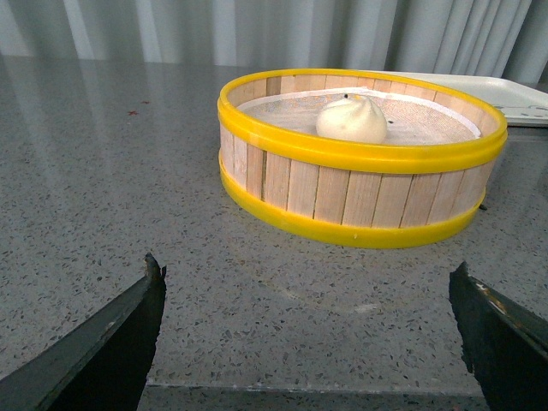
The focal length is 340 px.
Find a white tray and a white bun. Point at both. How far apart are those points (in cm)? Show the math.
White tray: pixel (514, 94), depth ≈ 61.2 cm
White bun: pixel (352, 119), depth ≈ 26.5 cm
Offset in the image plane ≈ 39.9 cm
Depth offset = 61.2 - 26.5 = 34.7 cm
Distance = √(offset in the image plane² + depth offset²) = √(39.9² + 34.7²) = 52.9 cm
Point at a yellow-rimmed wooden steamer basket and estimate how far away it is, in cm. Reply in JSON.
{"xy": [359, 188], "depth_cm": 19.3}
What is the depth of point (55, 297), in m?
0.170
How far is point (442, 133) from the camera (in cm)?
31.1
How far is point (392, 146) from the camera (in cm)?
18.1
